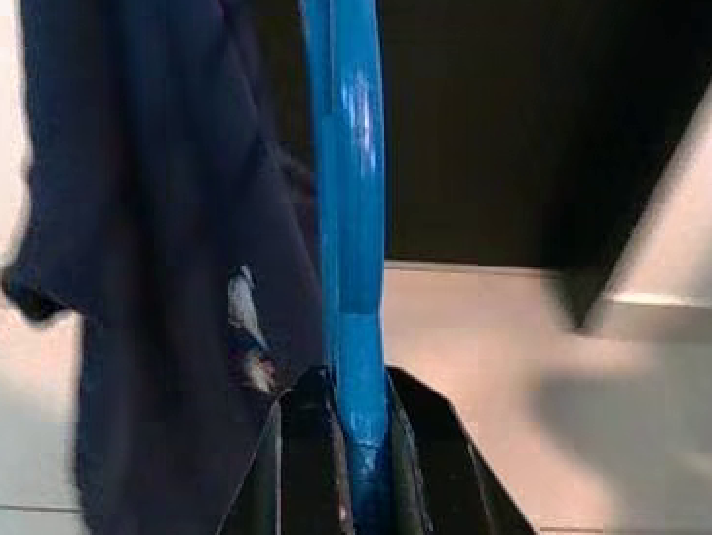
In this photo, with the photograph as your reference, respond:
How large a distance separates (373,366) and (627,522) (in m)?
0.951

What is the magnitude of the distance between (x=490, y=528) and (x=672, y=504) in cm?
99.3

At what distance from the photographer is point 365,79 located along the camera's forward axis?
0.095 m

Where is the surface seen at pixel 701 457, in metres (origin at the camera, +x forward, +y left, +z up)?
(1.009, -0.434, -0.240)

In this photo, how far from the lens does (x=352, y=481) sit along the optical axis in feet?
0.266

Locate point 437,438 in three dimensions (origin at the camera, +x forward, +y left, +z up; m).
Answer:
(0.082, -0.008, -0.018)

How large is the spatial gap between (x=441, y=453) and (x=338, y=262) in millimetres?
27

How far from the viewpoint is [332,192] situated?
0.092 meters

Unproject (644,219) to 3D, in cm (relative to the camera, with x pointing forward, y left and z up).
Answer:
(103.7, -37.0, 6.1)

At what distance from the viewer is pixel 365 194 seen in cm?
9.2

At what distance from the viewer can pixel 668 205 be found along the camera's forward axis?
103.3cm

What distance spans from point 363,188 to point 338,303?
1.4cm

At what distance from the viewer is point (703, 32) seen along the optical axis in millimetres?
912

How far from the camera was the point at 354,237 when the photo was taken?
0.305ft

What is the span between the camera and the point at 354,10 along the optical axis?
0.313ft

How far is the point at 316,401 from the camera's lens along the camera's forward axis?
85 mm

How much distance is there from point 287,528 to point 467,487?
0.061 feet
